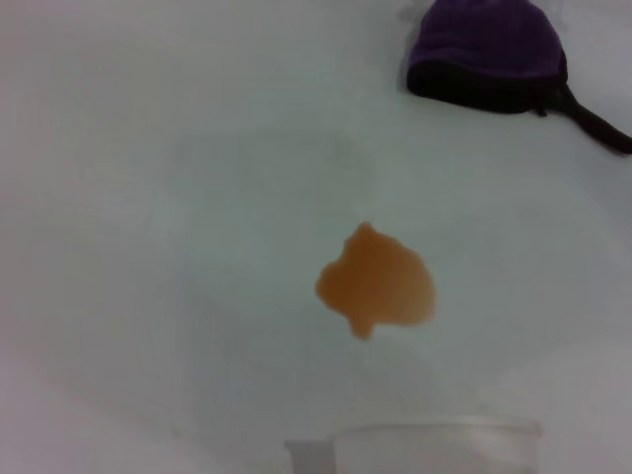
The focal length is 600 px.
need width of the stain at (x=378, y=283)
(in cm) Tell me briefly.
It's about 4.6 cm across.
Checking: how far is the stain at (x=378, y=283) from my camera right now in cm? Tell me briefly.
Estimated at 27.7 cm.
